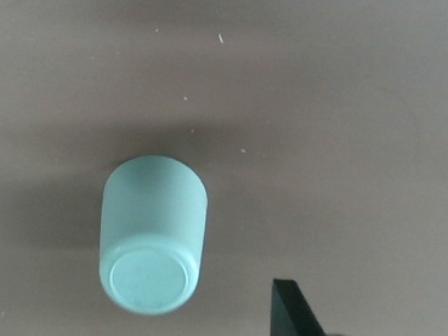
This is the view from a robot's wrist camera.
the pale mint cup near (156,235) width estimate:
6.5 centimetres
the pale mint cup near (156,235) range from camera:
26.2 centimetres
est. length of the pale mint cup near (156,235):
10.1 centimetres
